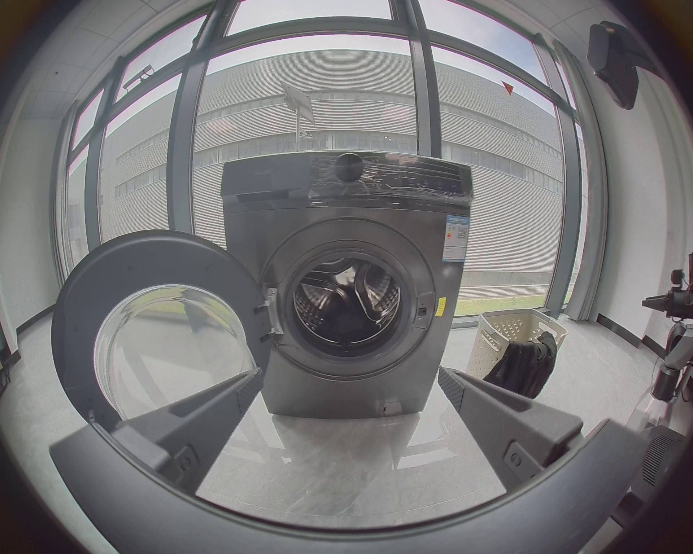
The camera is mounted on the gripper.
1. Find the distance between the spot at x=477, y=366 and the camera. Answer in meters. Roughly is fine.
0.63 m
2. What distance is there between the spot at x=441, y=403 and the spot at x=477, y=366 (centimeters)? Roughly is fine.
22 cm
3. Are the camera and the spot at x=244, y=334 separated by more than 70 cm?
no
